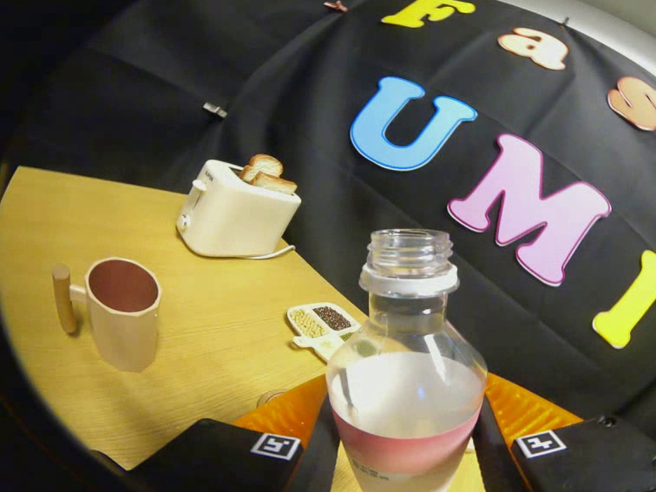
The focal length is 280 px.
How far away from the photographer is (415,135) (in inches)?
26.92

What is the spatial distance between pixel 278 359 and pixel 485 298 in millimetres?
486

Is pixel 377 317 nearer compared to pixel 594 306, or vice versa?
pixel 377 317

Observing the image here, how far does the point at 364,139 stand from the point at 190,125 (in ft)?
2.533

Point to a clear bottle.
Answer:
(407, 381)

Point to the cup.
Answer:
[123,311]

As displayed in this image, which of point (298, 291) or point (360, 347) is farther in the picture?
point (298, 291)

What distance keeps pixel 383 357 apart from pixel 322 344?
0.363 m

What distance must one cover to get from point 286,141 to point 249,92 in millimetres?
402

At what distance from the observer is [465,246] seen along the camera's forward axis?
606mm

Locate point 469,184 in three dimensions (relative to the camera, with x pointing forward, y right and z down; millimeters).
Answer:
(607, 332, -176)

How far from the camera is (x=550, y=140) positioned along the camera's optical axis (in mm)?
504

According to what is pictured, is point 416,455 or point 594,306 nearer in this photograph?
point 416,455

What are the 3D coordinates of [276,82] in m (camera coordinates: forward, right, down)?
(0.964, -0.264, -0.745)

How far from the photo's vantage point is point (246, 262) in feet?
1.961

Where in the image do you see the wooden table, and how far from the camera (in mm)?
(221, 355), 319 mm

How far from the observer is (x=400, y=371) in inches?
3.28

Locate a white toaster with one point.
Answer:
(234,215)

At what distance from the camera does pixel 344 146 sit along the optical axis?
78.6 cm

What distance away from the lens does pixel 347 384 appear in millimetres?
90

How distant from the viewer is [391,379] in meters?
0.083
